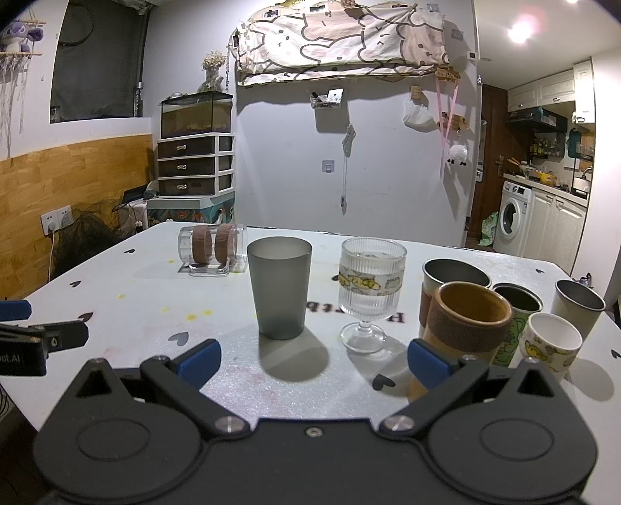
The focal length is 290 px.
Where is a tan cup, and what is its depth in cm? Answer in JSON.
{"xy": [469, 330], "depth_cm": 18.3}
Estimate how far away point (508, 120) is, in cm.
235.0
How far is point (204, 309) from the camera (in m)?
0.394
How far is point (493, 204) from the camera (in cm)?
280.8
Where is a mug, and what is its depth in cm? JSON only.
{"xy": [559, 337], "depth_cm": 20.2}
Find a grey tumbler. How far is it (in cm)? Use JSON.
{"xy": [279, 262], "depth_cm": 29.2}
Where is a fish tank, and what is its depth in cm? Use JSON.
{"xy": [199, 113], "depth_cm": 104.5}
